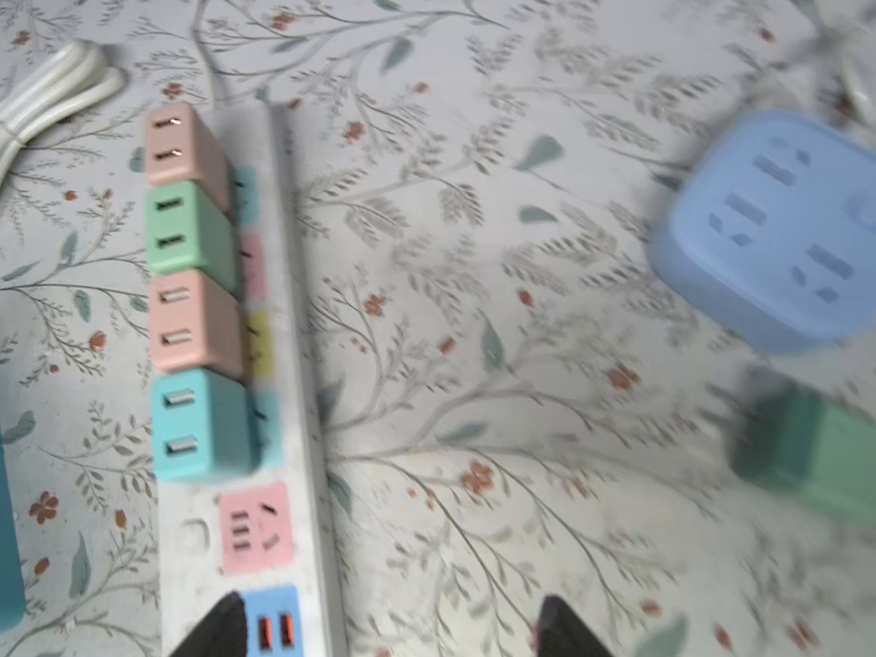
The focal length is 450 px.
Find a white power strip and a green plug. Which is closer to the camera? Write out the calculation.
White power strip: pixel (303, 391), depth ≈ 22.6 cm
Green plug: pixel (815, 452), depth ≈ 19.0 cm
Compare the depths: 19.0 < 22.6
Answer: green plug
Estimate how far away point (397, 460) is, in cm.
23.8
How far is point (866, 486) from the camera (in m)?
0.186
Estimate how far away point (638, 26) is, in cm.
28.3
